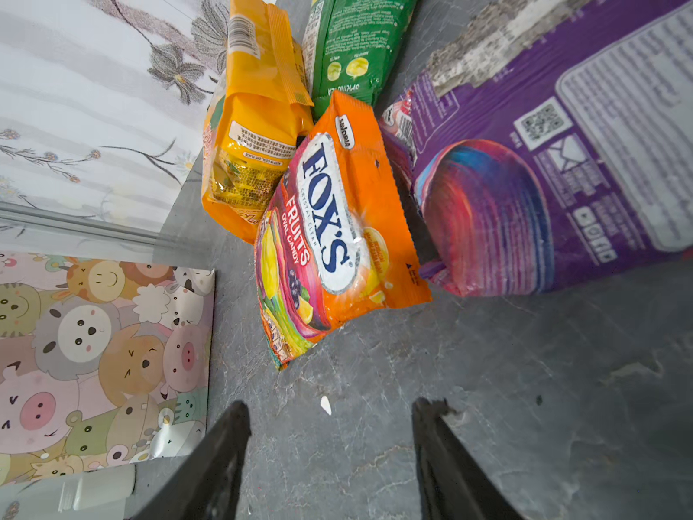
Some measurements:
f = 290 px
Q: Is the gripper going to be short of the orange chip bag at [335, 248] even after moving 10 cm in the direction it points? Reply YES or NO.
A: NO
Q: Relative to my fingertips, how far to the side is the green packet at [355, 31] (cm)?
A: Right 2 cm
Q: What is the fingertip distance to the yellow-orange packet at [260, 109] (cm)?
A: Approximately 17 cm
Q: How far vertically does the orange chip bag at [335, 248] sit from the gripper's forward line, in the gripper's own frame (cm)?
A: Up 2 cm
